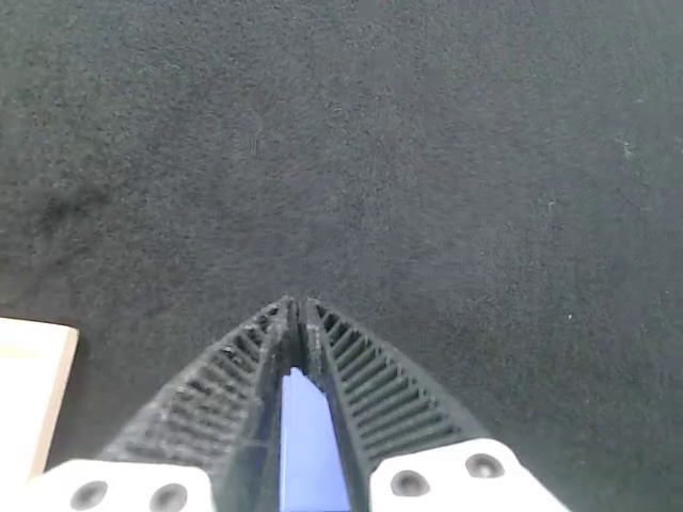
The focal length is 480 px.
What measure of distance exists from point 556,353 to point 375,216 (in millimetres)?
86

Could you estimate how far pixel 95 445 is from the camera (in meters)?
0.156

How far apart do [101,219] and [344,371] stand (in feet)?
0.392

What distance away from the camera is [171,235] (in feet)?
0.594

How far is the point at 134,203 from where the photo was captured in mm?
183

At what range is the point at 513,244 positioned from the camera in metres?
0.195

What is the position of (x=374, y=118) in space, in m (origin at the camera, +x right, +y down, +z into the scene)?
(0.017, -0.055, 0.207)

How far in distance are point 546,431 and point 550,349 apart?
0.029 m

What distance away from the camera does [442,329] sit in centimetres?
18.1

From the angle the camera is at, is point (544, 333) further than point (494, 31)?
No

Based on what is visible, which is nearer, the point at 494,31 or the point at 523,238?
the point at 523,238

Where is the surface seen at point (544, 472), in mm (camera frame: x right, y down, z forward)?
(73, 78, 169)

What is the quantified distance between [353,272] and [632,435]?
0.117 meters

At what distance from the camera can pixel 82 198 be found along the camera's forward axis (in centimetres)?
18.2

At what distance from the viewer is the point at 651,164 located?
0.215m

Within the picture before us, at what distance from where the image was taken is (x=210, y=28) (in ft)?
0.696

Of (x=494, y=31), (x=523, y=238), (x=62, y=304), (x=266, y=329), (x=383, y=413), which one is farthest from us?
(x=494, y=31)
